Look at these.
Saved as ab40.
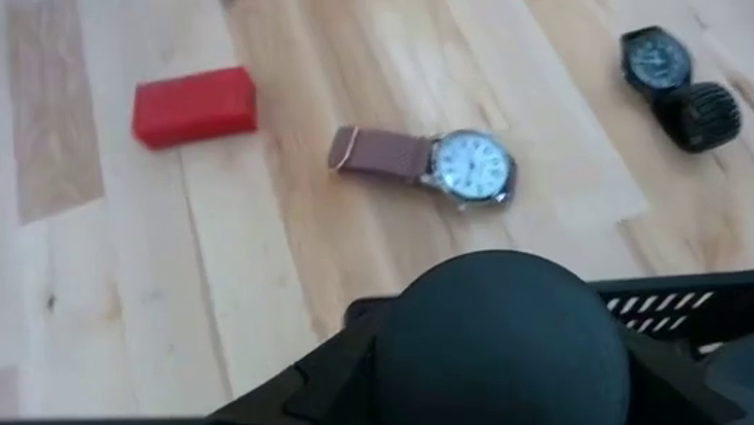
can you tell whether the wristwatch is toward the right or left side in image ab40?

right

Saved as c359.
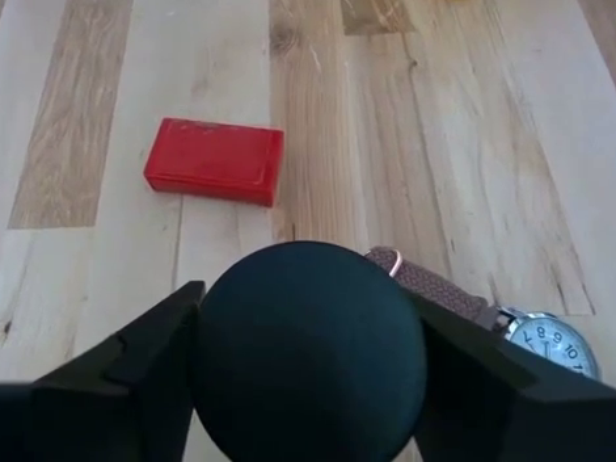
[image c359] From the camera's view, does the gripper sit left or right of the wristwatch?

left

